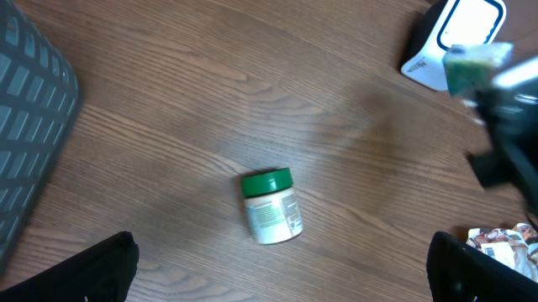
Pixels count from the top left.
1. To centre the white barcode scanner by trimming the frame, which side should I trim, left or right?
left
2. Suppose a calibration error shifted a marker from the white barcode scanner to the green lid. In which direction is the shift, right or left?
left
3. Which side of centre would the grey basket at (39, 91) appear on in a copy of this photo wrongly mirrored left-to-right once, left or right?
right
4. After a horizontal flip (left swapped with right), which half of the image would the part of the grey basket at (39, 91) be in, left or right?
right
